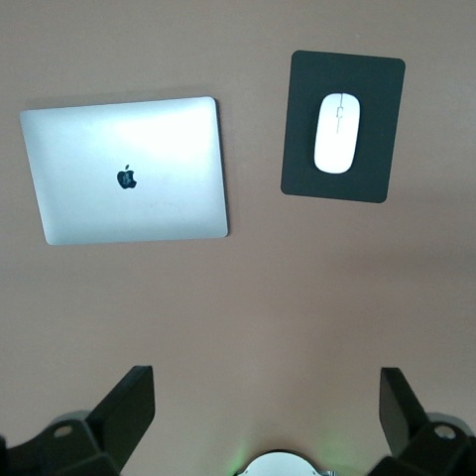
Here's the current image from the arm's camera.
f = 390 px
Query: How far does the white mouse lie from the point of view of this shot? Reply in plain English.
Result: Roughly 546 mm.
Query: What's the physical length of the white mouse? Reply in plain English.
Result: I'd put the white mouse at 113 mm.
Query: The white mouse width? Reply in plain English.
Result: About 57 mm across.
